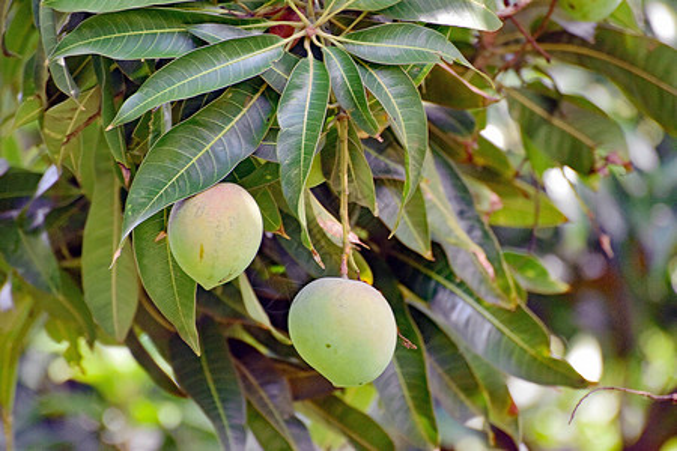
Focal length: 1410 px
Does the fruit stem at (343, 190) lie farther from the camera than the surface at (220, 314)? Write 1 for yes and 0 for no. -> 0
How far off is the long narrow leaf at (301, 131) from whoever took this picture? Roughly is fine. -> 95 cm
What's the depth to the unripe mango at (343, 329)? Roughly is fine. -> 94 cm
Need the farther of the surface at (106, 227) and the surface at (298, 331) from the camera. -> the surface at (106, 227)
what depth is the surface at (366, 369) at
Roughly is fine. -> 95 cm
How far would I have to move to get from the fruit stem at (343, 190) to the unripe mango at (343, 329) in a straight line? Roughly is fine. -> 11 cm
